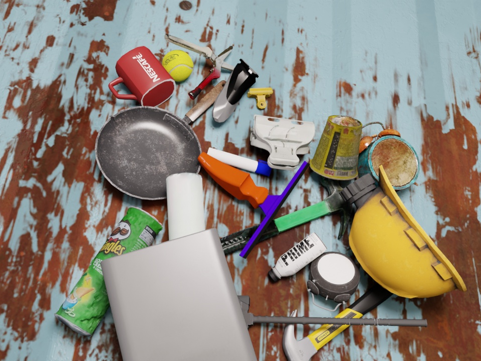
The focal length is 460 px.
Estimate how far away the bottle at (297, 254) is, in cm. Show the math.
Edge pixels: (270, 277), (321, 240)
Physical span across the line of sight ~ 11.7 cm
Apparent span = sqrt((321 - 270)**2 + (277 - 240)**2) = 63 px
Depth = focal length * physical span / apparent span = 460 * 11.7 / 63 = 85.4 cm
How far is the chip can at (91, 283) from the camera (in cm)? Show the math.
Edge pixels: (149, 214), (70, 328)
Physical span across the line of sight ~ 24.0 cm
Apparent span = sqrt((149 - 70)**2 + (328 - 214)**2) = 139 px
Depth = focal length * physical span / apparent span = 460 * 24.0 / 139 = 79.4 cm
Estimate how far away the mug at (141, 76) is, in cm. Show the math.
Edge pixels: (121, 56), (159, 105)
Physical span across the line of sight ~ 12.7 cm
Apparent span = sqrt((159 - 121)**2 + (105 - 56)**2) = 62 px
Depth = focal length * physical span / apparent span = 460 * 12.7 / 62 = 94.2 cm
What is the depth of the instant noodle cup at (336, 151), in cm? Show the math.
Edge pixels: (335, 115), (335, 179)
Physical span across the line of sight ~ 12.9 cm
Apparent span = 179 - 115 = 64 px
Depth = focal length * physical span / apparent span = 460 * 12.9 / 64 = 92.7 cm
